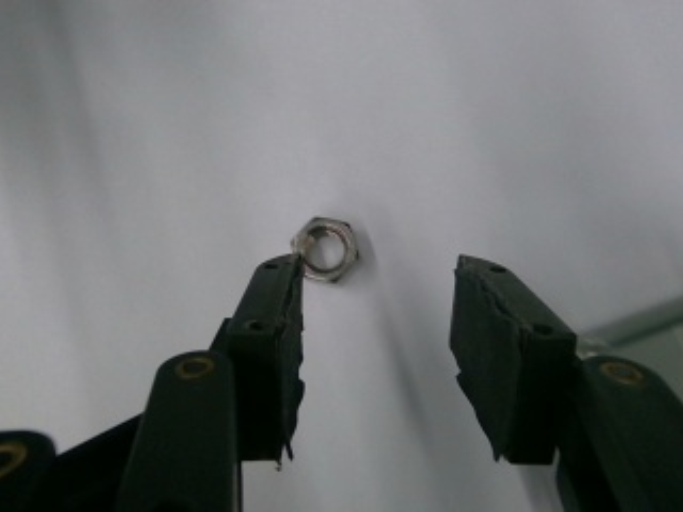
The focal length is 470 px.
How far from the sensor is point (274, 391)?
2.84 inches

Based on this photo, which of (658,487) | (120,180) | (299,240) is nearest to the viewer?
(658,487)

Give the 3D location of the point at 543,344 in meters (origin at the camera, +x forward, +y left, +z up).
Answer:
(0.071, -0.030, -0.013)

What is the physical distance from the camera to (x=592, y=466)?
0.209ft

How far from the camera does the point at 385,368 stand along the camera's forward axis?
0.155 m

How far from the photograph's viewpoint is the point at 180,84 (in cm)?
17.8

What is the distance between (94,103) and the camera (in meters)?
0.181

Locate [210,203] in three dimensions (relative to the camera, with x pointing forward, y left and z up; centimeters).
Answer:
(17.0, 4.8, 1.9)

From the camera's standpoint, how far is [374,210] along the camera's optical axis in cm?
16.3

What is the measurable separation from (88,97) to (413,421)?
17.4 cm

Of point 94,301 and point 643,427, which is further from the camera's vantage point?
point 94,301

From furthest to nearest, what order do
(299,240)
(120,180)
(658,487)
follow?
(120,180) → (299,240) → (658,487)

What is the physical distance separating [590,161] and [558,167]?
0.035ft

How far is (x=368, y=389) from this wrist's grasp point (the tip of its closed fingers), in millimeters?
57

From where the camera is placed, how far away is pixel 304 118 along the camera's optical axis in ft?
0.561

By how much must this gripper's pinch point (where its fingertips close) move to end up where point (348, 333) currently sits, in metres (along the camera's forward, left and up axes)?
(0.046, 0.004, -0.020)

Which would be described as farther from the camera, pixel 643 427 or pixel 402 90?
pixel 402 90

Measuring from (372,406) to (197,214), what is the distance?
0.092 m

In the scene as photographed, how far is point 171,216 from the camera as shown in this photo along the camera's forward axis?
0.171 m

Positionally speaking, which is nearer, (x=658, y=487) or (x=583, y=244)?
(x=658, y=487)

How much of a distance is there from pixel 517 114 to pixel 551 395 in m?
0.119

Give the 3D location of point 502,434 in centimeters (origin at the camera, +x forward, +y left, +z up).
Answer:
(7.7, -2.7, -2.9)

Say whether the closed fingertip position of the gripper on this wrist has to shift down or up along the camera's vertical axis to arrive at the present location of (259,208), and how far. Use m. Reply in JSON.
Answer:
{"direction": "up", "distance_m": 0.024}

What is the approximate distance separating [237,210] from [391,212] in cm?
5.6

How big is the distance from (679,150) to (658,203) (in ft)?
0.065

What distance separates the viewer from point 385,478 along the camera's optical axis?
150 mm

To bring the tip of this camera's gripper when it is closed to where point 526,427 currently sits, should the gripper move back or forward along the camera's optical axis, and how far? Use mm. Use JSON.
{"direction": "back", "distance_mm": 39}
